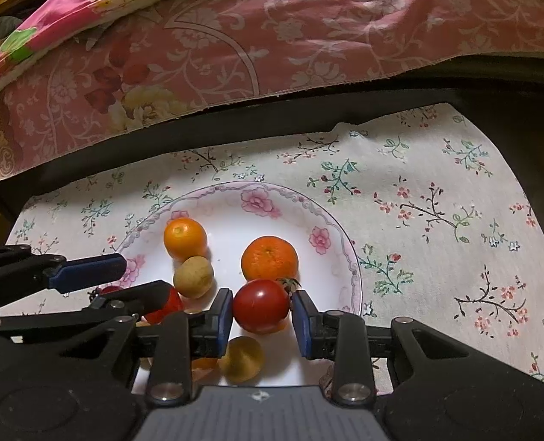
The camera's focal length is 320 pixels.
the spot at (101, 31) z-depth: 9 in.
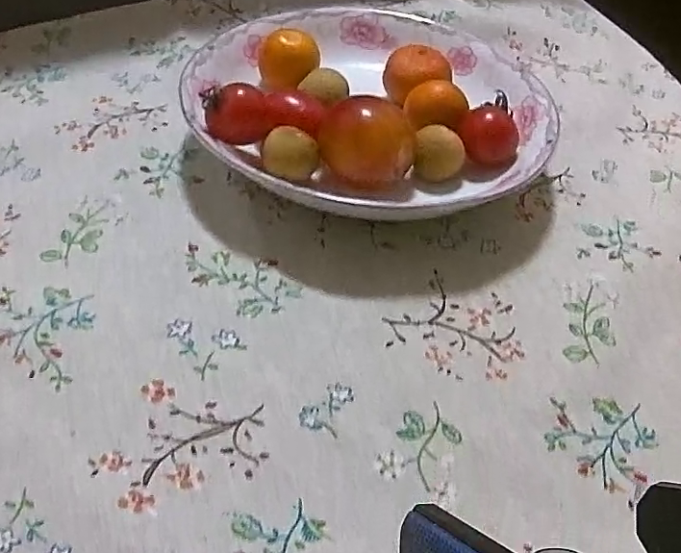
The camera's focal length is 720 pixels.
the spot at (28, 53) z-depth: 16 in.
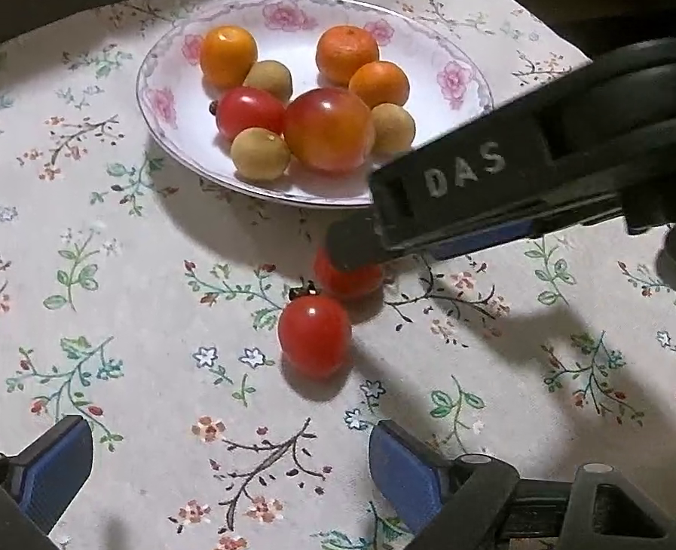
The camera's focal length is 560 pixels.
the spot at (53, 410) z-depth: 7 in.
